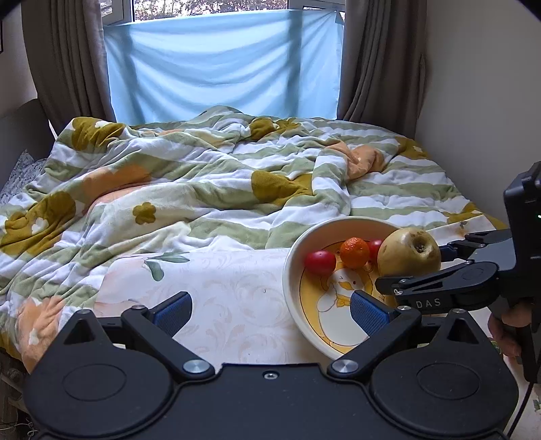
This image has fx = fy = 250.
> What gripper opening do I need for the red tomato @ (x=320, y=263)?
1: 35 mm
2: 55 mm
1: 35 mm
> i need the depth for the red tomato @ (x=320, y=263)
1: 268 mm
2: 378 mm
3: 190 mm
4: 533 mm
1: 268 mm
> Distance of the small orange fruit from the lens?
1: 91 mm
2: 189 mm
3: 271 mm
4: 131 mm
3: 271 mm
